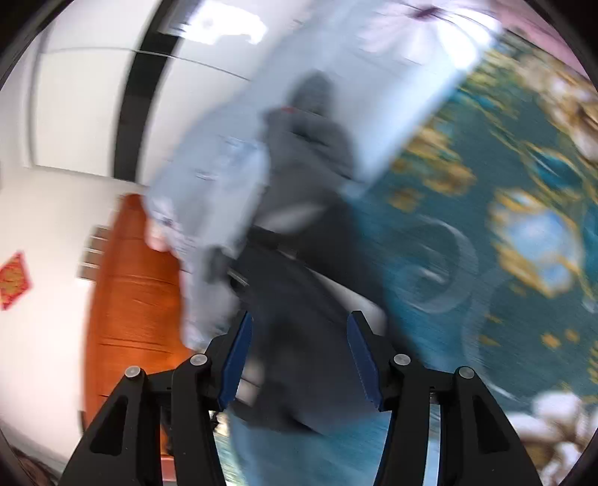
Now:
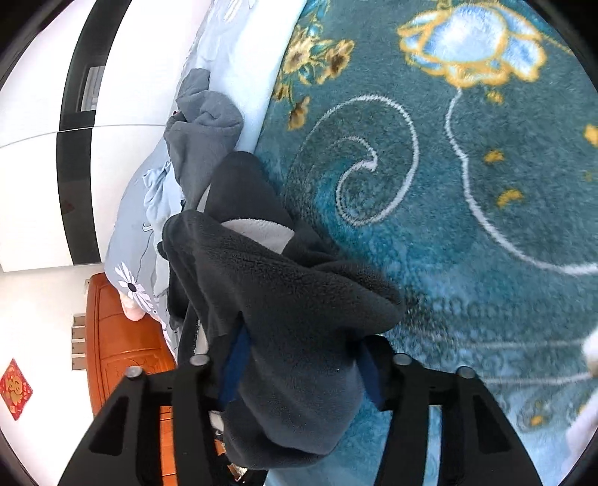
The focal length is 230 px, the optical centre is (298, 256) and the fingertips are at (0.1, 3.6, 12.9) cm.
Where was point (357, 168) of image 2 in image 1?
[430, 275]
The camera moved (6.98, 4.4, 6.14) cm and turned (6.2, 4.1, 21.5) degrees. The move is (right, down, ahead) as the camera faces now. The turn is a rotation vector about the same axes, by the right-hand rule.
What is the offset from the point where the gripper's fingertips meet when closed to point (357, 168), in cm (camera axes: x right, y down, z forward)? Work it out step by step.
In image 1: (430, 275)
Lens distortion: significant, but it mostly cancels in the depth
With the camera's turn undone = (430, 275) rotated by (-6.2, -4.1, -21.5) degrees = (412, 253)
Parallax in y = 253 - 168 = 85 px
Pixels from centre = 253 - 256 = -3 px
Depth = (focal length · move down - pixels from centre · move ahead) / parallax = (230 · 4.4 - (-3) · 6.14) / 85 = (1012 - (-18.42)) / 85 = 1030.42 / 85 = 12.1 cm
Right of the camera ≈ 3.3 cm
Down from the camera ≈ -5.0 cm
Offset = (right, down, depth) - fingertips = (3.3, -5.0, 12.1) - (0.1, 3.6, 12.9) = (3.2, -8.6, -0.8) cm
Is that point where the fingertips would close? no
